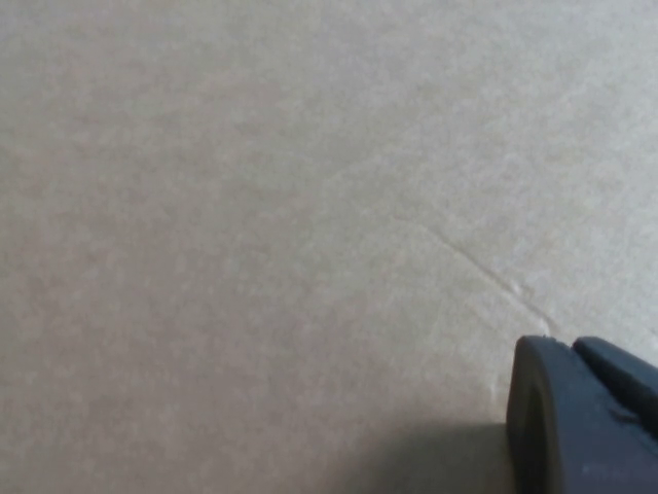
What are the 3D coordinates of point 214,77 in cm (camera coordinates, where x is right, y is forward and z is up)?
(-3.3, 19.1, 5.4)

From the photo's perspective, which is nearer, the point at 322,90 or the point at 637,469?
the point at 637,469

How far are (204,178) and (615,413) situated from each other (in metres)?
0.114

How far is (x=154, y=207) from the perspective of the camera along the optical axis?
0.523ft

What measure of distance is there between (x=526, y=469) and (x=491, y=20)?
17.1 centimetres

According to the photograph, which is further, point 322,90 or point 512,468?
point 322,90

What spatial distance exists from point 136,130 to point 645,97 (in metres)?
0.160

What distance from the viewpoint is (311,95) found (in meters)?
0.189

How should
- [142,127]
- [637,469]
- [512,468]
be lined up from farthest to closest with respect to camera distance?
1. [142,127]
2. [512,468]
3. [637,469]

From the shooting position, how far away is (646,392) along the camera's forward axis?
94 mm

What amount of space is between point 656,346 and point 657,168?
61mm

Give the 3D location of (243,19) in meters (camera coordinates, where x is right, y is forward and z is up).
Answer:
(-0.027, 0.216, 0.081)

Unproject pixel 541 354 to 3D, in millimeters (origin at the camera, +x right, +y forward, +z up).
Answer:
(38, 110, -17)

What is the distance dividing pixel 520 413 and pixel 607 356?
0.018 m

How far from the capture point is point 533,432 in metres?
0.102

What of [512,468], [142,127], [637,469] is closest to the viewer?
[637,469]

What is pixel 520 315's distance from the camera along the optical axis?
0.485 feet

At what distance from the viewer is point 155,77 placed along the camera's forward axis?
0.189 meters

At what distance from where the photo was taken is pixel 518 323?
0.479ft

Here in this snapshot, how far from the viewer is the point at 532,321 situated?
14.7 centimetres

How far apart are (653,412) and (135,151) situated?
137 mm

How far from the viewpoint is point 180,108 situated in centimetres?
18.2
